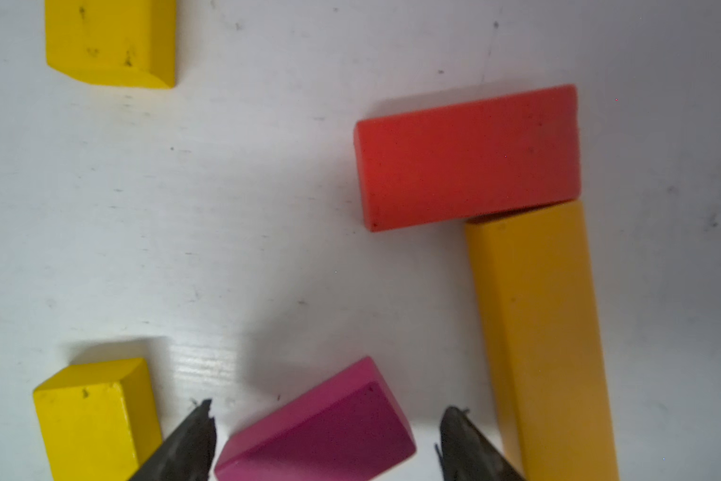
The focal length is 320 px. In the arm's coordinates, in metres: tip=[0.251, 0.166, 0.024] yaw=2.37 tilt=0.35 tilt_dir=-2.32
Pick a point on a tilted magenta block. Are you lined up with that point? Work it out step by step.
Tilted magenta block: at (315, 446)
Going straight down, the gripper lands at: (333, 425)
Gap right in the picture ≈ -0.005 m
Gap up in the picture ≈ -0.006 m
Picture right, in the arm's axes = (cos(yaw), sin(yaw)) = (cos(2.37), sin(2.37)) = (-0.717, 0.697)
Picture up, in the arm's axes = (-sin(yaw), cos(yaw)) = (-0.697, -0.717)
Move = gap right × picture right + gap up × picture up = -0.005 × (-0.717, 0.697) + (-0.006) × (-0.697, -0.717) = (0.008, 0.001) m
Goal = tip + move = (0.251, 0.166) + (0.008, 0.001) = (0.259, 0.167) m
Distance to move = √(0.008² + 0.001²) = 0.008 m
Lined up (within 0.02 m)? 0.008 < 0.02, so yes
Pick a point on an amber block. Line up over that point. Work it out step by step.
Amber block: at (544, 349)
Going straight down, the gripper lands at: (333, 425)
Gap right in the picture ≈ 0.063 m
Gap up in the picture ≈ 0.022 m
Picture right, in the arm's axes = (cos(yaw), sin(yaw)) = (cos(2.37), sin(2.37)) = (-0.717, 0.697)
Picture up, in the arm's axes = (-sin(yaw), cos(yaw)) = (-0.697, -0.717)
Move = gap right × picture right + gap up × picture up = 0.063 × (-0.717, 0.697) + 0.022 × (-0.697, -0.717) = (-0.061, 0.028) m
Goal = tip + move = (0.251, 0.166) + (-0.061, 0.028) = (0.190, 0.194) m
Distance to move = √((-0.061)² + 0.028²) = 0.067 m
Lined up to begin with (within 0.02 m)? 0.067 ≥ 0.02, so no
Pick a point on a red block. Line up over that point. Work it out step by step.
Red block: at (467, 157)
Going straight down, the gripper lands at: (333, 425)
Gap right in the picture ≈ 0.037 m
Gap up in the picture ≈ 0.074 m
Picture right, in the arm's axes = (cos(yaw), sin(yaw)) = (cos(2.37), sin(2.37)) = (-0.717, 0.697)
Picture up, in the arm's axes = (-sin(yaw), cos(yaw)) = (-0.697, -0.717)
Move = gap right × picture right + gap up × picture up = 0.037 × (-0.717, 0.697) + 0.074 × (-0.697, -0.717) = (-0.078, -0.027) m
Goal = tip + move = (0.251, 0.166) + (-0.078, -0.027) = (0.173, 0.139) m
Distance to move = √((-0.078)² + (-0.027)²) = 0.083 m
Lined up to begin with (within 0.02 m)? 0.083 ≥ 0.02, so no
